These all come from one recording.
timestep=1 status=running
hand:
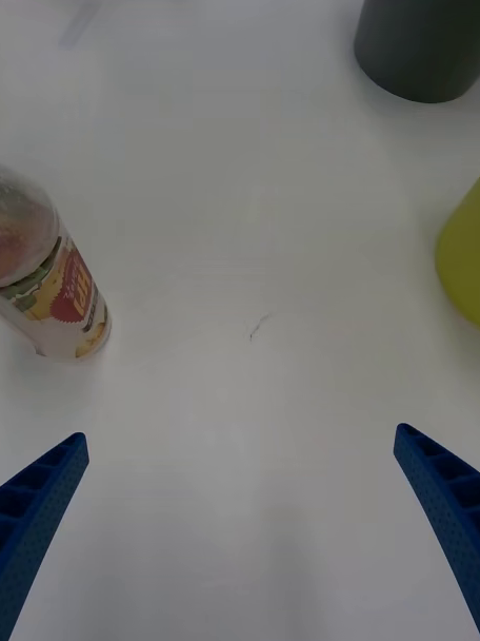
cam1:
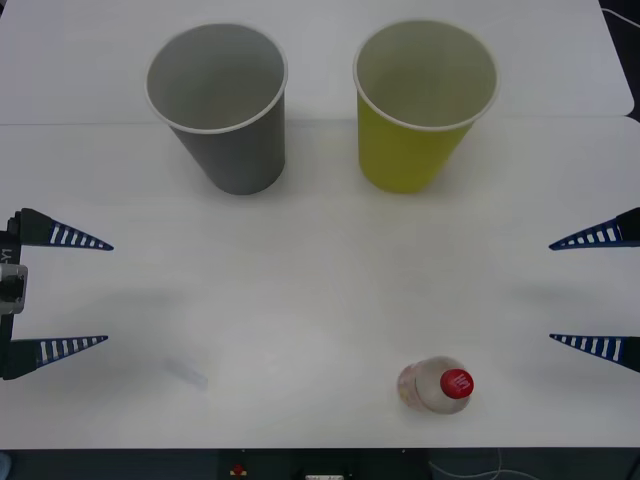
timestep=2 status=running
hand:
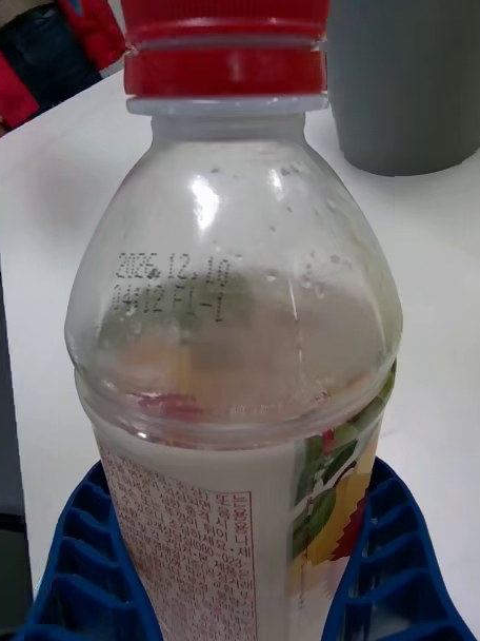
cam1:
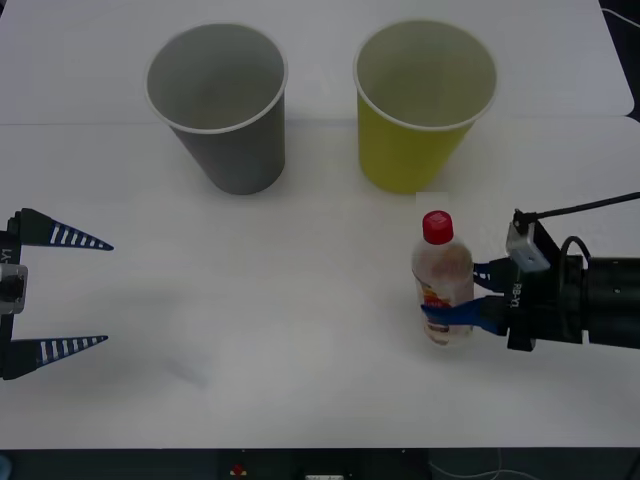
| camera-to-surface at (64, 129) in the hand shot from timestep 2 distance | 73 cm |
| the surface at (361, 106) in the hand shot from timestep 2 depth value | 36 cm |
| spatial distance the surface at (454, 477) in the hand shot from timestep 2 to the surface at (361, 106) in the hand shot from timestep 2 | 30 cm |
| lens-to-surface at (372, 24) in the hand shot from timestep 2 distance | 29 cm |
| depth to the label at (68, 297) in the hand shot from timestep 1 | 25 cm |
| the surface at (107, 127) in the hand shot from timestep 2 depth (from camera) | 68 cm |
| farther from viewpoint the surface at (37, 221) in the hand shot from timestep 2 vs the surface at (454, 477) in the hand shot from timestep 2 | the surface at (37, 221) in the hand shot from timestep 2 |
